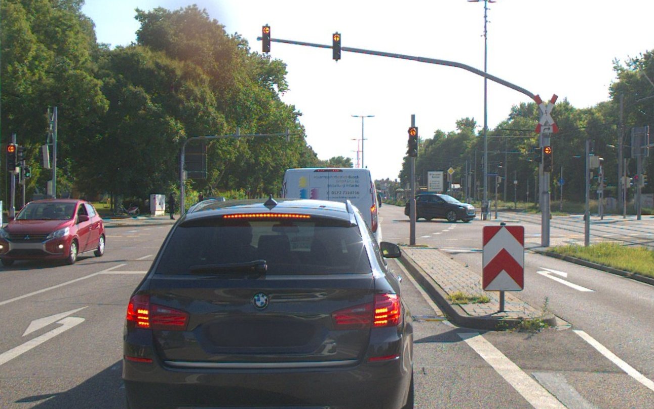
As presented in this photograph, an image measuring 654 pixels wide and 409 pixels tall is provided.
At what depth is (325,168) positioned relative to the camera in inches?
580

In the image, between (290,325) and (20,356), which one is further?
(20,356)

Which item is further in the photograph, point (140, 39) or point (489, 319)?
point (140, 39)

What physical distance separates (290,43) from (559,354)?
20.4 meters

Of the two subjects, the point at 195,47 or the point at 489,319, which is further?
the point at 195,47

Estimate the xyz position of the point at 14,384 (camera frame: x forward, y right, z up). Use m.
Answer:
(6.55, -2.47, -1.35)

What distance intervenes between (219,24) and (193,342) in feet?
214

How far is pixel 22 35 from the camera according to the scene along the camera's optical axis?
4631 cm

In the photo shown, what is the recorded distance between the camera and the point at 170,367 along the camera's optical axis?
458 centimetres

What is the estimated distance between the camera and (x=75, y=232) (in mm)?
19582

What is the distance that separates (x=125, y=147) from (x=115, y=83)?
448 cm

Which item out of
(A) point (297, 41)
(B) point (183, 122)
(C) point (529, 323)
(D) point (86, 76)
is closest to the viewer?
(C) point (529, 323)

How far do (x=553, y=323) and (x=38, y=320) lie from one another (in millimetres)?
6330

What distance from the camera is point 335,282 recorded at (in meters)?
4.51

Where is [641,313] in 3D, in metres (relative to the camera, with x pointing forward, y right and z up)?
(10.79, 4.17, -1.38)

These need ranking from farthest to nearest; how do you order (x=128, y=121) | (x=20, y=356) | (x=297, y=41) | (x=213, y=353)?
(x=128, y=121), (x=297, y=41), (x=20, y=356), (x=213, y=353)

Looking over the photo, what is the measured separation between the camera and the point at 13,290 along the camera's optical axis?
550 inches

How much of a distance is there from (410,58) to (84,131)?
3647 cm

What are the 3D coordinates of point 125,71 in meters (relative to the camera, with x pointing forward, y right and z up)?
(58.13, -14.20, 8.99)

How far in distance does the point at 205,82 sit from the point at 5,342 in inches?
2085

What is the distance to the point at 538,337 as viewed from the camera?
8.94 metres

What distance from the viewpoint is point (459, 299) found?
10.8m

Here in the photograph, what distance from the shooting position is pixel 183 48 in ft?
208
